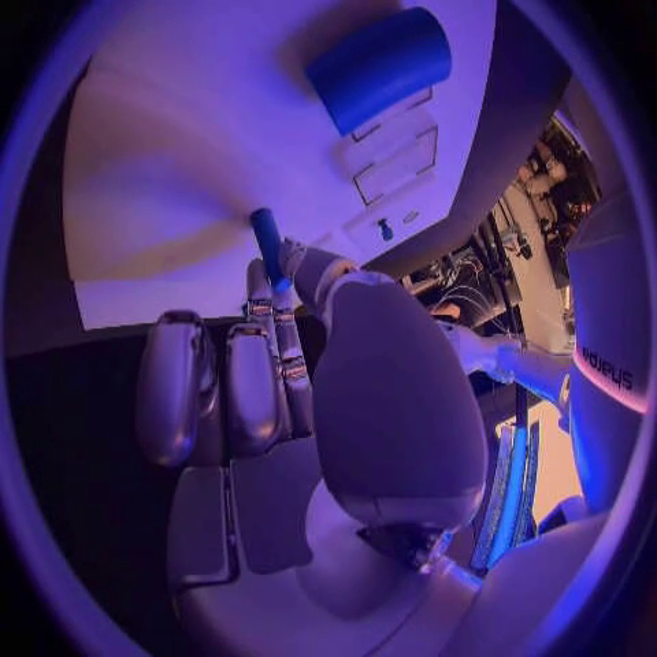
**distance camera the point at column 396, row 130
(Unit: millimeters) Number only.**
84

**Where along the depth axis is the point at column 331, row 222, counting from the camera? (Unit: millimeters) Number only.**
182

**What is the distance between the point at column 279, row 175 and the point at column 271, row 223, measured point to point? (Unit: millimeters) Number only.**
28

**I want to know how far the point at column 215, row 247 is from the camera. (Unit: millimeters) Number only.**
136

**Has the point at column 218, row 303 got more than 110 millimetres of space between it and the camera?**
Yes.

**How far off is the point at column 271, row 223 from whoever took this picture? (Unit: millimeters) Number only.**
117

**How far back from the lens is the point at column 279, row 175? (Unit: millimeters) Number only.**
107

**does the point at column 167, row 252 sit further than 45 millimetres away from the lens**
Yes.

